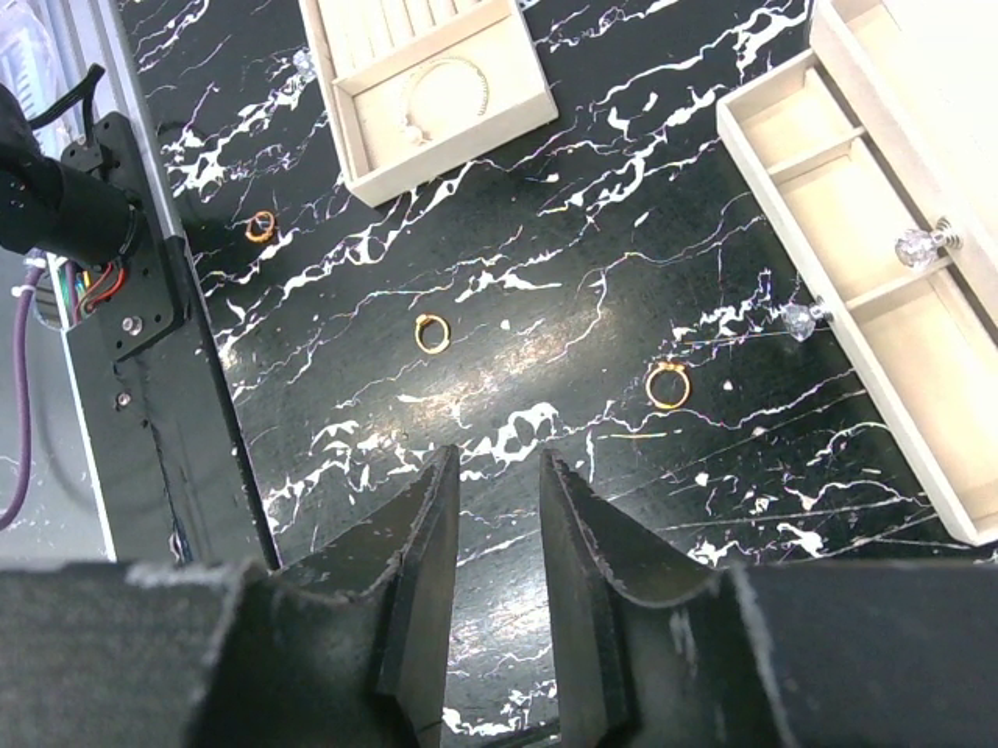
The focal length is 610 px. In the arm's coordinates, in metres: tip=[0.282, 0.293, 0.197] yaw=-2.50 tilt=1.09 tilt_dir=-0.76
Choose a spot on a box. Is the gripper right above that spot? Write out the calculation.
Box: at (922, 345)
Going straight down, the gripper lands at: (615, 478)
Gap right in the picture ~ 0.145 m
Gap up in the picture ~ 0.057 m
Picture right, in the arm's axes = (cos(yaw), sin(yaw)) = (cos(-2.50), sin(-2.50)) = (-0.801, -0.598)
Picture up, in the arm's axes = (-sin(yaw), cos(yaw)) = (0.598, -0.801)
Move = gap right * picture right + gap up * picture up = 0.145 * (-0.801, -0.598) + 0.057 * (0.598, -0.801) = (-0.082, -0.132) m
Goal = tip + move = (0.282, 0.293) + (-0.082, -0.132) = (0.200, 0.161) m
Length of the move = sqrt((-0.082)**2 + (-0.132)**2) = 0.155 m
Lined up (within 0.02 m)? 0.155 >= 0.02, so no
